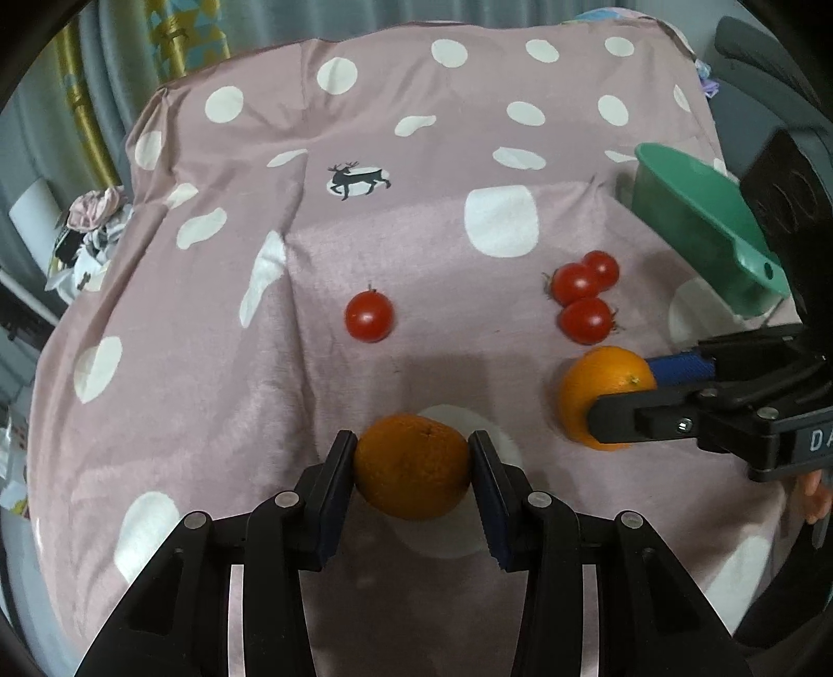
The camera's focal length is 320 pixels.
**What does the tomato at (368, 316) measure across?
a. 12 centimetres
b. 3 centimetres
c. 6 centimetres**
b

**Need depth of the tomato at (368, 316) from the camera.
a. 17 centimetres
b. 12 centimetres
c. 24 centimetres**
a

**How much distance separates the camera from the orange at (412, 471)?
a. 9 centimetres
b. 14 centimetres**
a

